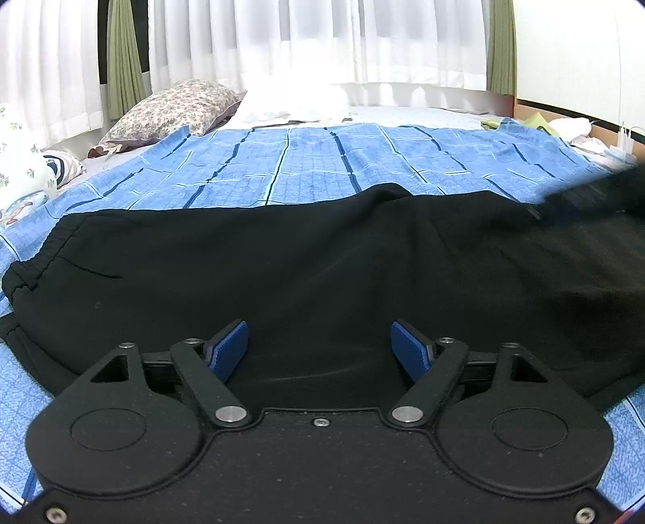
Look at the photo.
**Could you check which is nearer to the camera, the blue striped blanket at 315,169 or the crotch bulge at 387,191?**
the crotch bulge

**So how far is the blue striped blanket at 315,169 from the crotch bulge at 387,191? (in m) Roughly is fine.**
roughly 0.18 metres

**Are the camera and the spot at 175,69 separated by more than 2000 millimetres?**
no

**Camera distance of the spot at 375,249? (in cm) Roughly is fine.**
roughly 21 centimetres

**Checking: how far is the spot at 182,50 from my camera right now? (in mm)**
roughly 1287 millimetres

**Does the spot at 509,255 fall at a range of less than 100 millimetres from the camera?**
no

